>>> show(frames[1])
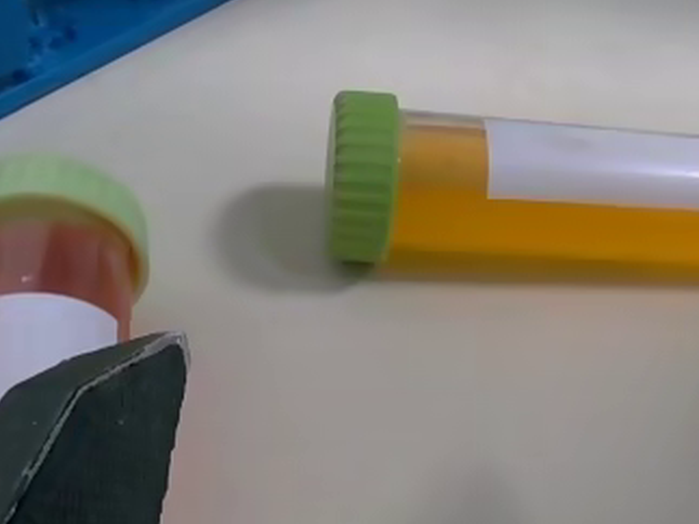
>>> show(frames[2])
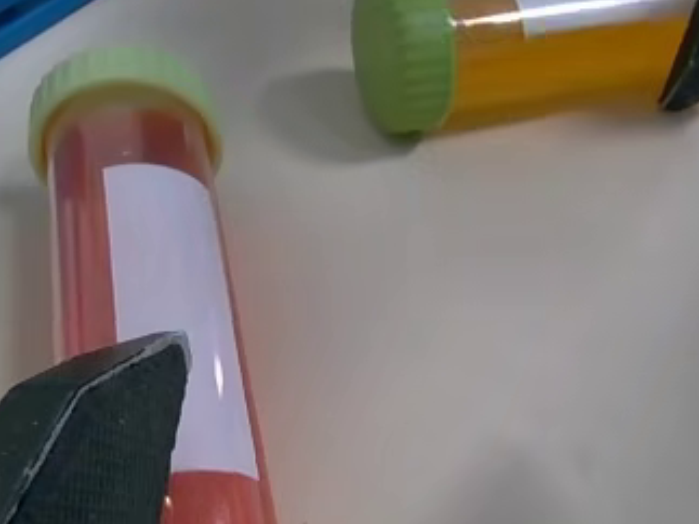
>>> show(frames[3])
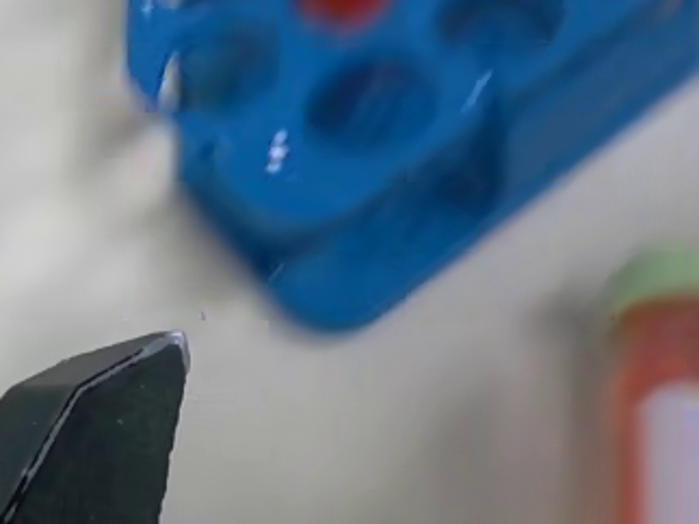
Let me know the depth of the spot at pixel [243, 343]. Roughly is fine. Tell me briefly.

The camera is 8 inches from the spot at pixel [243, 343].

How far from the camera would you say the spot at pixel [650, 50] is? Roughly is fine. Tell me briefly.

That's 8 inches.

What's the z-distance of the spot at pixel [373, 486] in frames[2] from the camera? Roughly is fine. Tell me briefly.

Roughly 5 inches.

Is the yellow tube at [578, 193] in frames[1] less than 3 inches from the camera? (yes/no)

No.

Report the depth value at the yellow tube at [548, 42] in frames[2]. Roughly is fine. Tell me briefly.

About 7 inches.

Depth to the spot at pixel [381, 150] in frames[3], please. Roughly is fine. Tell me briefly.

Depth: 7 inches.

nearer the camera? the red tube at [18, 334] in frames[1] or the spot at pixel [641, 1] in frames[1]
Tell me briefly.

The nearer one is the red tube at [18, 334] in frames[1].

